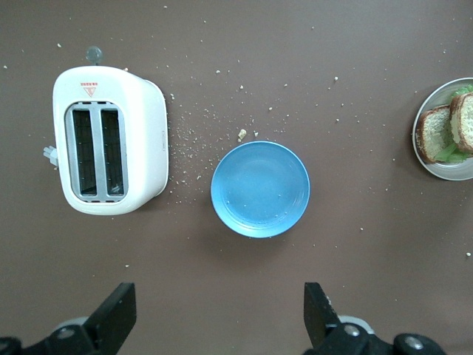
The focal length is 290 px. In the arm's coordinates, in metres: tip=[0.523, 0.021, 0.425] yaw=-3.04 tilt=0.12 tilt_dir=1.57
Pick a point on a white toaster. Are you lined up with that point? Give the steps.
White toaster: pixel (111, 120)
Going straight down, the gripper lands at: (236, 169)
Error right in the picture ≈ -0.181 m
Error up in the picture ≈ 0.100 m
Picture right, in the arm's axes = (cos(yaw), sin(yaw)) = (cos(-3.04), sin(-3.04)) = (-0.995, -0.101)
Picture up, in the arm's axes = (-sin(yaw), cos(yaw)) = (0.101, -0.995)
Move = error right * picture right + error up * picture up = -0.181 * (-0.995, -0.101) + 0.100 * (0.101, -0.995) = (0.190, -0.081) m
New position = tip + move = (0.523, 0.021) + (0.190, -0.081) = (0.713, -0.060) m
Distance to move = sqrt(0.190^2 + (-0.081)^2) = 0.207 m
Lined up (within 0.02 m)? 0.207 >= 0.02, so no
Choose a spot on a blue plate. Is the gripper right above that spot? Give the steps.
Blue plate: pixel (260, 188)
Going straight down, the gripper lands at: (236, 169)
Error right in the picture ≈ 0.049 m
Error up in the picture ≈ -0.043 m
Picture right, in the arm's axes = (cos(yaw), sin(yaw)) = (cos(-3.04), sin(-3.04)) = (-0.995, -0.101)
Picture up, in the arm's axes = (-sin(yaw), cos(yaw)) = (0.101, -0.995)
Move = error right * picture right + error up * picture up = 0.049 * (-0.995, -0.101) + (-0.043) * (0.101, -0.995) = (-0.053, 0.038) m
New position = tip + move = (0.523, 0.021) + (-0.053, 0.038) = (0.470, 0.059) m
Distance to move = sqrt((-0.053)^2 + 0.038^2) = 0.065 m
Lined up (within 0.02 m)? 0.065 >= 0.02, so no
